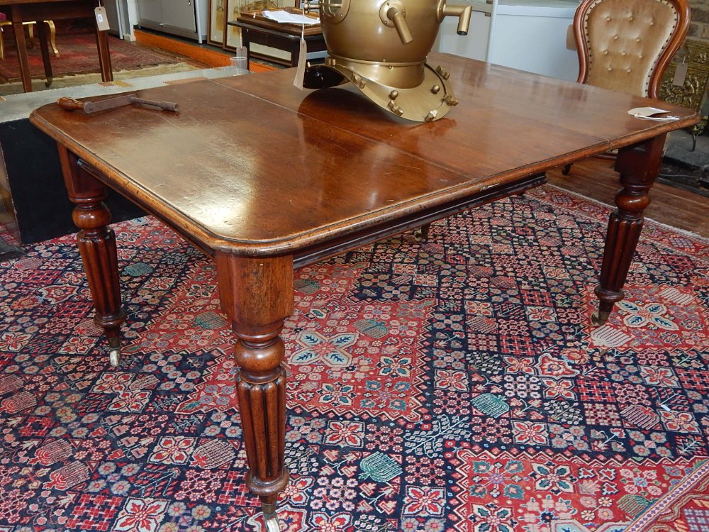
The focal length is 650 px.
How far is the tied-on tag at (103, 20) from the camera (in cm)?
451.6
